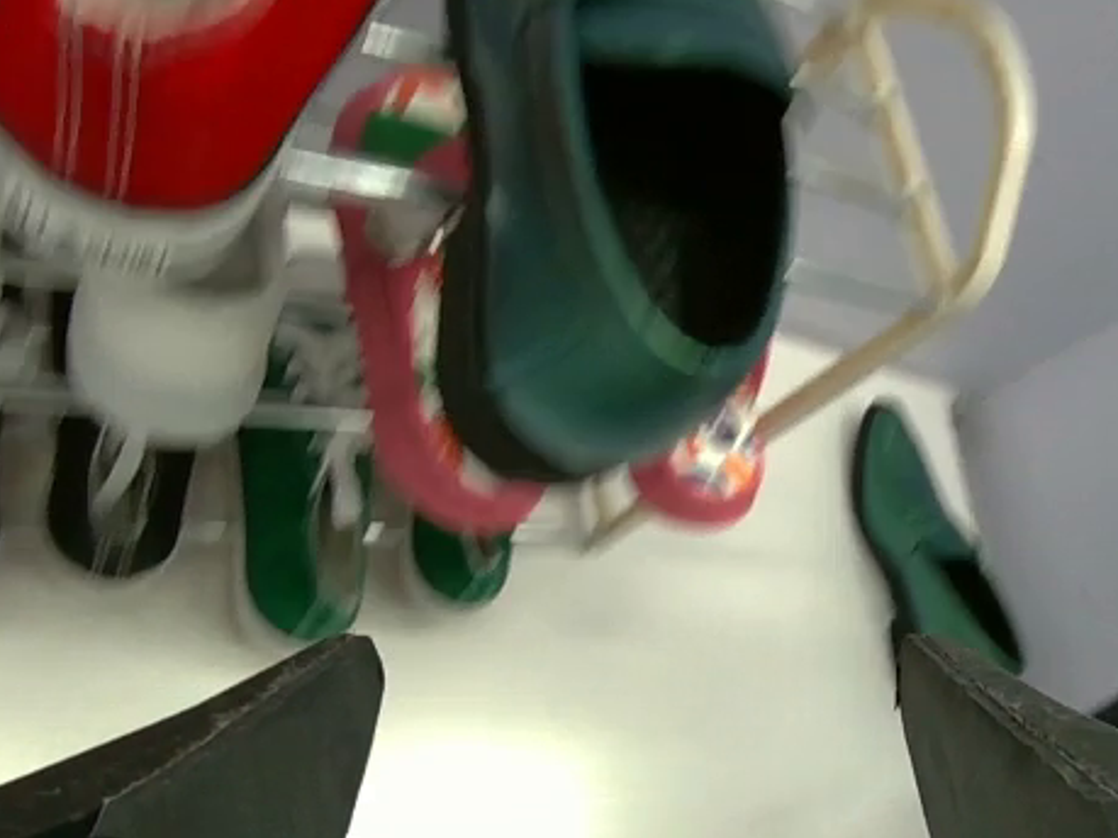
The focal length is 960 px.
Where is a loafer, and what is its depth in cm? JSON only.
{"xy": [615, 249], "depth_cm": 25.3}
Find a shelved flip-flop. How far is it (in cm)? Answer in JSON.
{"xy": [405, 118], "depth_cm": 46.2}
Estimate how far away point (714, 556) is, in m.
0.795
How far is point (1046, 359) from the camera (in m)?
1.022
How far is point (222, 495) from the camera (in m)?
0.571
